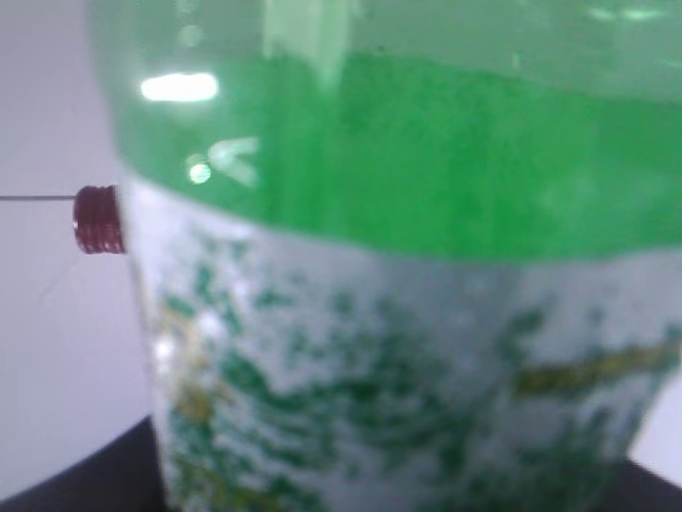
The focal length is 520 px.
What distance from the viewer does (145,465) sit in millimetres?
71

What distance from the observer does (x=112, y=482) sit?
6.7cm

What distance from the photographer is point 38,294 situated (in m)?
0.38

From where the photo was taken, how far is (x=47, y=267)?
0.37 metres

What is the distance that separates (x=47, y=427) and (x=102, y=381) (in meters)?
0.06

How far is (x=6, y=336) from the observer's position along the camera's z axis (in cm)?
37.9

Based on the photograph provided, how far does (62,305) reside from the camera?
36.9cm

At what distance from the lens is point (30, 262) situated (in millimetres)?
375

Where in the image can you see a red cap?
(96,219)

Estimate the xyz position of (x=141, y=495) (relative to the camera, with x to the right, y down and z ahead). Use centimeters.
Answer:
(-2.4, 3.0, 6.3)

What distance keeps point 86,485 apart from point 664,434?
21.7 cm

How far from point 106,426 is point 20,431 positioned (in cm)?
7.0

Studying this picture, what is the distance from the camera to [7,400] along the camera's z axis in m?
0.38

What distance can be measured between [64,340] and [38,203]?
9.8 cm

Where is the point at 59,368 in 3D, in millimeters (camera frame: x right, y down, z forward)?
(-201, 90, 373)
